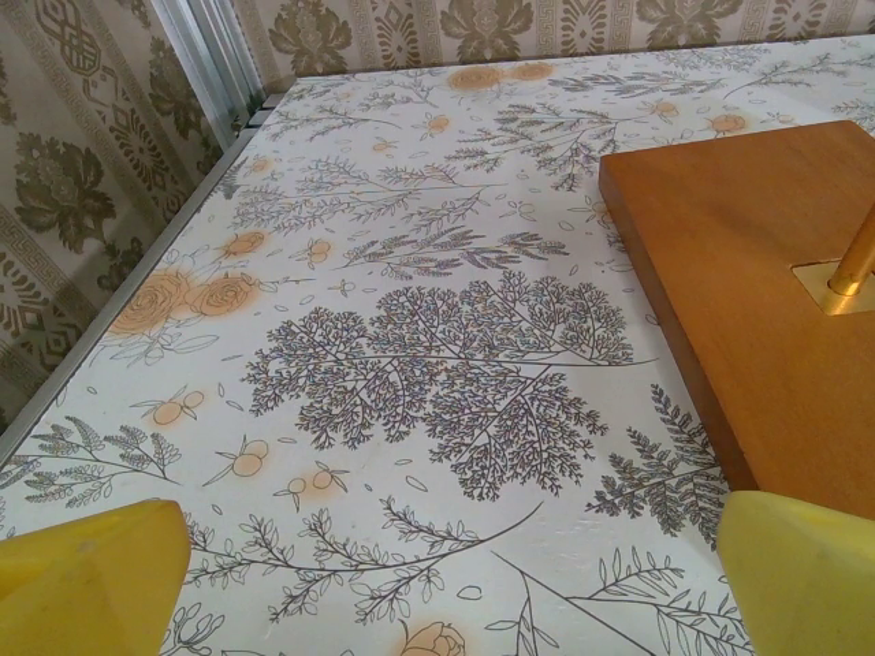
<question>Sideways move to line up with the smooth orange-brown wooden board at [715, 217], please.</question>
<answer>Right 11.1cm.</answer>
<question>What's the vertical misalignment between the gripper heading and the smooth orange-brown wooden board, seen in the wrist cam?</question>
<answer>Up 1.7cm.</answer>
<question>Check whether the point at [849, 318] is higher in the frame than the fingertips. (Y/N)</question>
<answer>Y.</answer>
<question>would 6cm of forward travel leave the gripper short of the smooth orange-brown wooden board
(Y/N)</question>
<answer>Y.</answer>
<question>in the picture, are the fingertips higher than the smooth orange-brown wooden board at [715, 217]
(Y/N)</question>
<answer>N.</answer>
